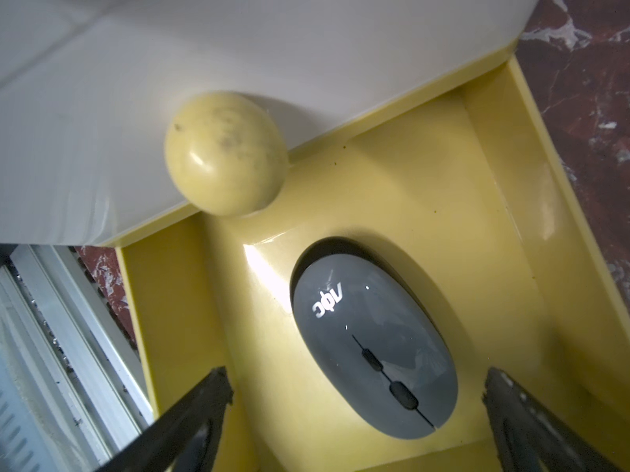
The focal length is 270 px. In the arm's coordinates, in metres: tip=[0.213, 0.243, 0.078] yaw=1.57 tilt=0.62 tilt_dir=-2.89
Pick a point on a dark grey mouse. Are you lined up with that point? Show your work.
Dark grey mouse: pixel (373, 351)
Going straight down, the gripper lands at: (368, 355)
Offset right in the picture ≈ 0.002 m
Offset up in the picture ≈ 0.002 m
Picture right, in the arm's axes = (cos(yaw), sin(yaw)) = (cos(1.57), sin(1.57)) = (0.001, 1.000)
Picture up, in the arm's axes = (-sin(yaw), cos(yaw)) = (-1.000, 0.001)
Move = offset right · picture right + offset up · picture up = 0.002 · (0.001, 1.000) + 0.002 · (-1.000, 0.001) = (-0.002, 0.002) m
Target = tip + move = (0.213, 0.243) + (-0.002, 0.002) = (0.211, 0.245) m
Distance to move = √((-0.002)² + 0.002²) = 0.003 m
Lined up (within 0.02 m)? 0.003 < 0.02, so yes
